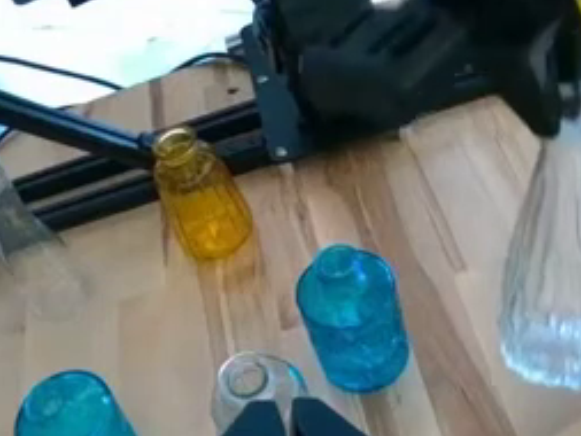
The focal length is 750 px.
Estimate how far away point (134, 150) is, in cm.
64.5
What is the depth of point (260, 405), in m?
0.102
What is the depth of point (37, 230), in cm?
60.1
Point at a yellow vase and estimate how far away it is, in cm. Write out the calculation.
Location: (205, 207)
Endpoints: (167, 131), (229, 254)
Apparent size = √((229 − 167)² + (254 − 131)²) = 138 px
Physical size ≈ 11.3 cm
Depth = focal length × physical size ÷ apparent size = 750 × 11.3 ÷ 138 = 61.4 cm
